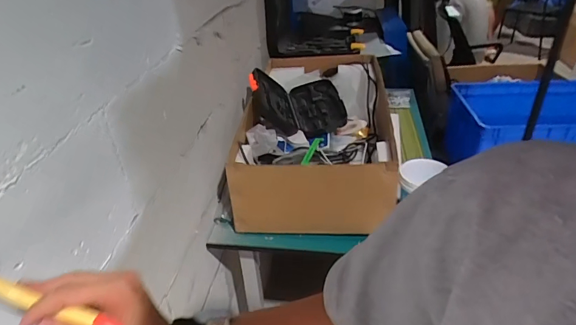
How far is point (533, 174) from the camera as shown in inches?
9.06

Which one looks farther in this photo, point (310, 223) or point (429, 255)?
point (310, 223)

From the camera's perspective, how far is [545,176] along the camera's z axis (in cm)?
22.6

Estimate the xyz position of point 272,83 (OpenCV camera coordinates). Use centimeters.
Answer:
(-4.6, -23.5, 119.7)

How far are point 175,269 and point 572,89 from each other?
56.98 inches

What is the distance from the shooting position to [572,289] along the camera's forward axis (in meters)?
0.19

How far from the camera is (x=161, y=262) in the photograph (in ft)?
2.57

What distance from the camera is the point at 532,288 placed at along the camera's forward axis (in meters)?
0.21

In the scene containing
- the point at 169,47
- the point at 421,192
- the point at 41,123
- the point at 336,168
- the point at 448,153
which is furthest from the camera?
the point at 448,153

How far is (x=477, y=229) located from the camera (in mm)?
242

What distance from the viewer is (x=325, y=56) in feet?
4.29

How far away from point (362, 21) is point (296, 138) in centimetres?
83.4

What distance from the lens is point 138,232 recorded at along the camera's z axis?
67.8 cm

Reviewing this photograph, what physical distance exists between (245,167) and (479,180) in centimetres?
63.6

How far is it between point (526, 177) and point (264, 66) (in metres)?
1.06

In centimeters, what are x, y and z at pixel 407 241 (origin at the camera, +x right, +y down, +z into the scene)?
(9.5, 6.2, 31.8)

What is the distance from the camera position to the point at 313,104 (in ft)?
3.92

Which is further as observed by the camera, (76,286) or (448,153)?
(448,153)

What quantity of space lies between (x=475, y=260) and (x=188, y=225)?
73.1cm

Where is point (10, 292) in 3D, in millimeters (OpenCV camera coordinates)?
(-241, 113, 348)

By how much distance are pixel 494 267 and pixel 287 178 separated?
2.069 feet

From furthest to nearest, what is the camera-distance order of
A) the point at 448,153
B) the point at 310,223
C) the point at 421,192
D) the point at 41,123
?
1. the point at 448,153
2. the point at 310,223
3. the point at 41,123
4. the point at 421,192

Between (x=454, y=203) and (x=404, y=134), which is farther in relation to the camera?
(x=404, y=134)
